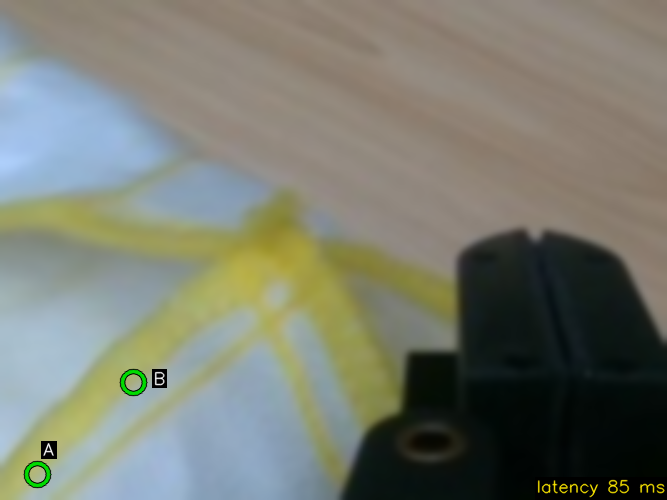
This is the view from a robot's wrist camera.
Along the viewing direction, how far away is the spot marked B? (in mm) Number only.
184
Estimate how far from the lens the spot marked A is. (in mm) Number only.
175
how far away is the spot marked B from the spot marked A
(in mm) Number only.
24
